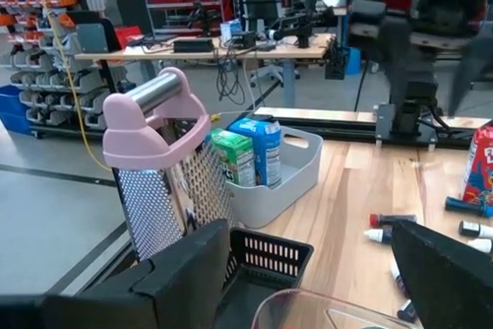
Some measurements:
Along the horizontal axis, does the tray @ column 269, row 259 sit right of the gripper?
No
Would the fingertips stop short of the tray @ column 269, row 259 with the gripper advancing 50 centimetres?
No
